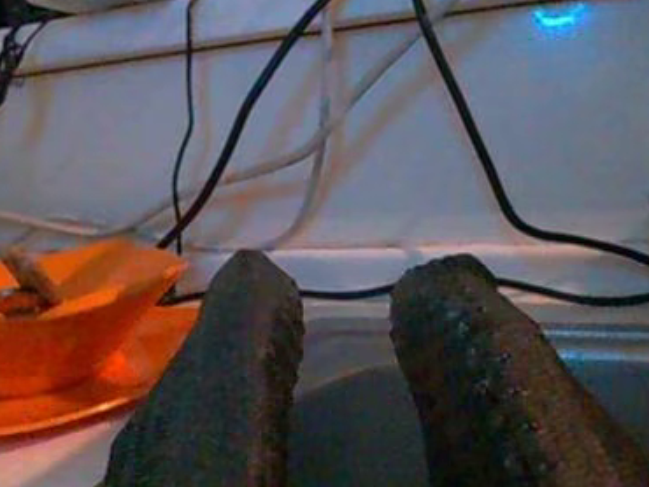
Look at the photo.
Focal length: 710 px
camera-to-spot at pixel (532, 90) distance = 0.454 m
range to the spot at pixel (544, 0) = 0.445 m
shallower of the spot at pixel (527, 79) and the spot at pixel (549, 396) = the spot at pixel (549, 396)
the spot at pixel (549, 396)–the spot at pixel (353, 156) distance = 0.442 m
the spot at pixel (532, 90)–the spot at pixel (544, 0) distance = 0.056 m
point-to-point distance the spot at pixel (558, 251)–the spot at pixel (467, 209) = 0.066 m
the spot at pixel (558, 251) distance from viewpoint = 0.460 m
